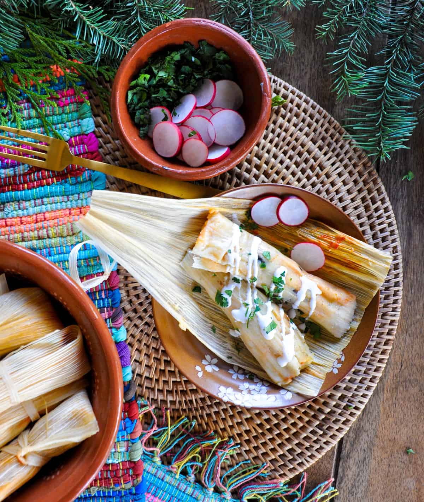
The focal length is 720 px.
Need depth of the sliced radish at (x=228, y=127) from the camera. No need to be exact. 56 centimetres
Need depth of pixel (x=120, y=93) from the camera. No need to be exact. 54 centimetres
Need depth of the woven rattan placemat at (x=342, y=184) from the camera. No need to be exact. 59 centimetres
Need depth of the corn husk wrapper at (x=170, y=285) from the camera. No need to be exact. 57 centimetres
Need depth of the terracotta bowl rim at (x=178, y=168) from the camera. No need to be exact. 55 centimetres
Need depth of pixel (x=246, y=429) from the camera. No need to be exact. 59 centimetres
